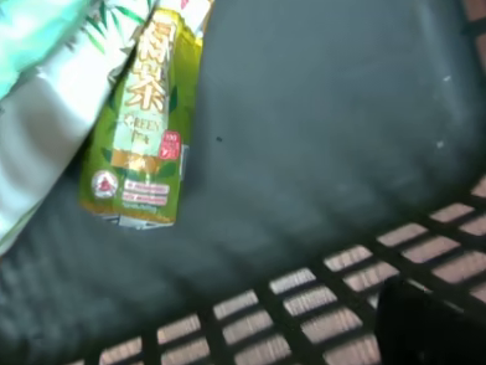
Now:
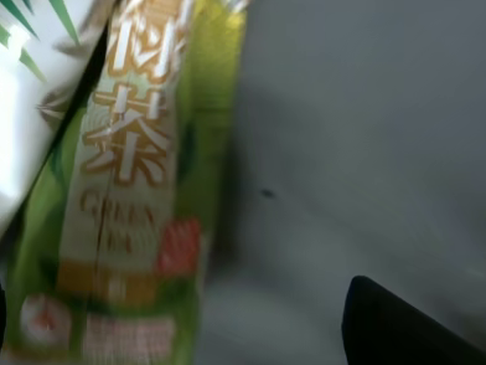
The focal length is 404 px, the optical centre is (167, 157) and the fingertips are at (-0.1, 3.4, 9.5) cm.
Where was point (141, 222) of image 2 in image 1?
[152, 129]
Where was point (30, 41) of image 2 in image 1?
[108, 45]
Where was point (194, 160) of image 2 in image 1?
[176, 105]
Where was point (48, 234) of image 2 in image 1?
[108, 137]
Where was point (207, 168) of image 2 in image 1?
[183, 112]
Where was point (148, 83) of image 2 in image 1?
[156, 64]
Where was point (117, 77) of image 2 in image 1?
[142, 61]
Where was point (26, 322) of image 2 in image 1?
[94, 187]
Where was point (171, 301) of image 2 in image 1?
[167, 175]
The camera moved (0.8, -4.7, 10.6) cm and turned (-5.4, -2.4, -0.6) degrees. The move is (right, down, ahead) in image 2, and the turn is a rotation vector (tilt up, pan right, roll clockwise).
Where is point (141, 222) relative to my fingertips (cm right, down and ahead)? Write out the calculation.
Same point in image 1: (152, 129)
Lens distortion: small
Without the rotation = (152, 129) rotated by (5.4, 2.4, 0.6) degrees = (169, 90)
Parallax in y = 90 - 222 = -132 px
Pixels from centre = 90 - 157 = -67 px
Depth = (focal length * move down - pixels from centre * move ahead) / parallax = (404 * (-4.7) - (-67) * 10.6) / (-132) = (-1898.8 - (-710.2)) / (-132) = -1188.6 / (-132) = 9.0 cm
Right of the camera = (x - centre x) * depth / focal length = (141 - 167) * 9.0 / 404 = -0.6 cm
Down from the camera = (y - centre y) * depth / focal length = (222 - 157) * 9.0 / 404 = 1.4 cm
Offset = (right, down, depth) - fingertips = (-0.6, 1.4, 9.0) - (-0.1, 3.4, 9.5) = (-0.5, -2.0, -0.5) cm
Would closing now pinch that exact spot? no
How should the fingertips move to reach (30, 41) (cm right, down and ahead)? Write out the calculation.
Same point in image 1: (108, 45)
Lens distortion: small
Without the rotation = (108, 45) rotated by (5.4, 2.4, 0.6) degrees = (125, 3)
Parallax in x = 125 - 30 = 95 px
Pixels from centre = 125 - 167 = -42 px
Depth = (focal length * move right - pixels from centre * move ahead) / parallax = (404 * 0.8 - (-42) * 10.6) / 95 = (323.2 - (-445.2)) / 95 = 768.4 / 95 = 8.1 cm
Right of the camera = (x - centre x) * depth / focal length = (30 - 167) * 8.1 / 404 = -2.7 cm
Down from the camera = (y - centre y) * depth / focal length = (41 - 157) * 8.1 / 404 = -2.3 cm
Offset = (right, down, depth) - fingertips = (-2.7, -2.3, 8.1) - (-0.1, 3.4, 9.5) = (-2.6, -5.7, -1.4) cm
Would closing now pinch that exact spot? no
